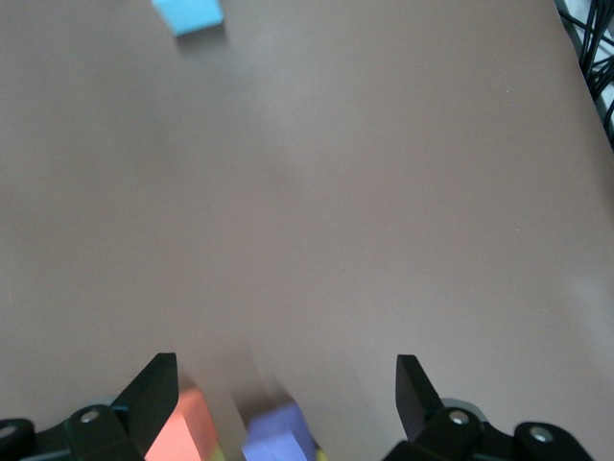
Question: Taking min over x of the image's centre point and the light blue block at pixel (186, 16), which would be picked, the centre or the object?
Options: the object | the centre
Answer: the object

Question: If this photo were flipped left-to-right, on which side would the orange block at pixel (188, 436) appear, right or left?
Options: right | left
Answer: right

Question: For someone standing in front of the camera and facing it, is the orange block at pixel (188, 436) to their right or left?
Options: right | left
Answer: right

